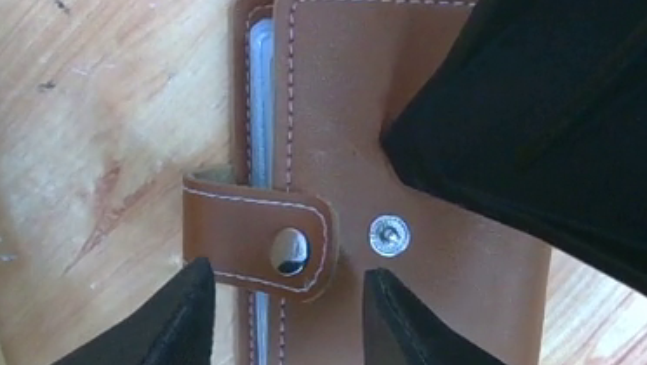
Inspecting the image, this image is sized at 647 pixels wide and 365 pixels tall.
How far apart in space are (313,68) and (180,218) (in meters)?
0.051

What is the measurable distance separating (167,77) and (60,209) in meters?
0.040

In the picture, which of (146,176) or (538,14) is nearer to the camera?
(538,14)

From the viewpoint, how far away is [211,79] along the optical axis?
17.2cm

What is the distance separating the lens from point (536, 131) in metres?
0.125

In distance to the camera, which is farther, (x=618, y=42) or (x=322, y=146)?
(x=322, y=146)

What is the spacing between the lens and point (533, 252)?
170 millimetres

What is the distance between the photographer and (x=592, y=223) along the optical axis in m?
0.120

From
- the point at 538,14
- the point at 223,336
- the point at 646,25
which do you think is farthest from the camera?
the point at 223,336

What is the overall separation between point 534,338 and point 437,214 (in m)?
0.039

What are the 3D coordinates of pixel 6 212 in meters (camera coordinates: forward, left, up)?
(0.169, 0.073, -0.007)

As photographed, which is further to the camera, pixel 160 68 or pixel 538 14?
pixel 160 68

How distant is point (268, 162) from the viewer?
0.161 meters

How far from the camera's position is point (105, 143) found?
0.171 metres

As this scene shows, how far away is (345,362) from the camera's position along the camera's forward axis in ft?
0.546

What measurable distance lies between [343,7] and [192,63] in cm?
3.9

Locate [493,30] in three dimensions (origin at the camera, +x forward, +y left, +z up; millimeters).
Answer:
(127, -28, 25)

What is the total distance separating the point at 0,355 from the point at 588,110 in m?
0.133

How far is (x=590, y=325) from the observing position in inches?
8.27

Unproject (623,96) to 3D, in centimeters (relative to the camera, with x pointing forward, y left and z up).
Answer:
(11.0, -4.3, 1.2)

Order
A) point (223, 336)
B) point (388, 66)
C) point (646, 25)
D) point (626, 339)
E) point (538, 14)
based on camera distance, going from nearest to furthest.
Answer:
point (646, 25)
point (538, 14)
point (388, 66)
point (223, 336)
point (626, 339)

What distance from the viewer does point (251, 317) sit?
0.573ft

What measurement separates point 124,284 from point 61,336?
0.065 ft
